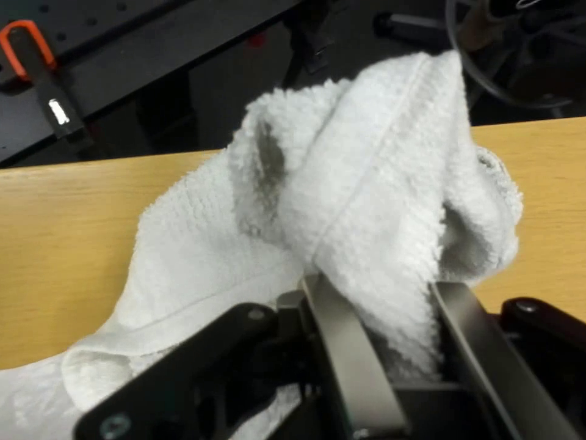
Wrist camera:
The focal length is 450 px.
What's the depth to the towel @ (359, 184)? Round it. Tell me briefly.

The depth at the towel @ (359, 184) is 12 cm.

Please tell me the depth of the spot at pixel (422, 289) as seen from the camera. Round it. Tell me briefly.

The spot at pixel (422, 289) sits 12 cm from the camera.

Does the spot at pixel (4, 341) appear deeper in the image than the spot at pixel (13, 18)? Reply YES or NO.

NO

What's the depth to the spot at pixel (5, 288)? Round it. Tell me briefly.

The spot at pixel (5, 288) sits 26 cm from the camera.

Find the distance between the spot at pixel (469, 57) and the camera. Round it. Use a full sentence.

In camera coordinates, the spot at pixel (469, 57) has a depth of 130 cm.

Are the camera and the spot at pixel (167, 366) less than 5 cm apart? Reply YES or NO.

NO

